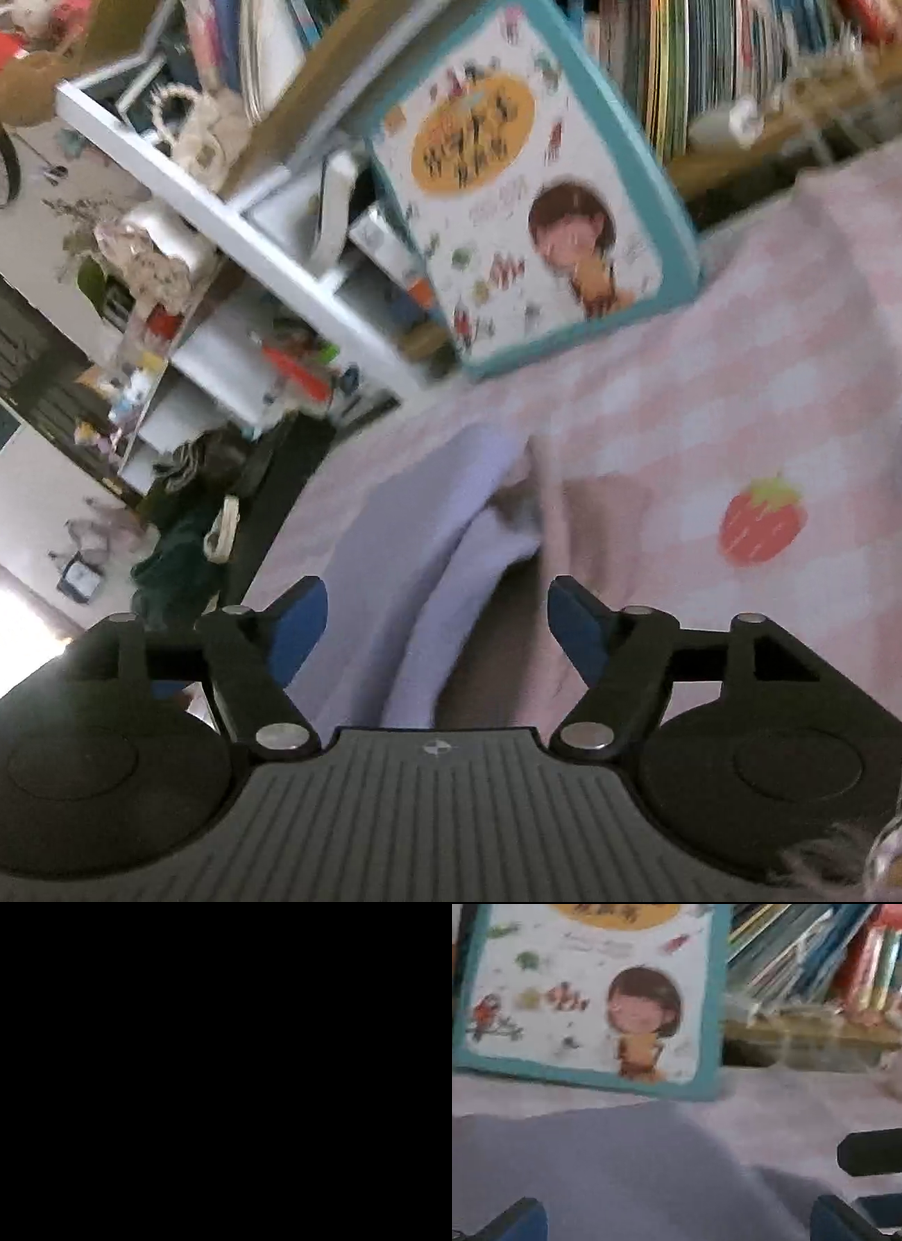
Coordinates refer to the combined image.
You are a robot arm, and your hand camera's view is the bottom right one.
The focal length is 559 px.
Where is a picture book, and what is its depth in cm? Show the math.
Location: (599, 945)
Edge pixels: (473, 928), (725, 963)
Apparent size = sqrt((725 - 473)**2 + (963 - 928)**2) = 254 px
True size ~ 23.8 cm
Depth = focal length * true size / apparent size = 559 * 23.8 / 254 = 52.4 cm
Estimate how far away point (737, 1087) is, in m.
0.55
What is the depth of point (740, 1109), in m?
0.50
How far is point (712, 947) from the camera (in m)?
0.52
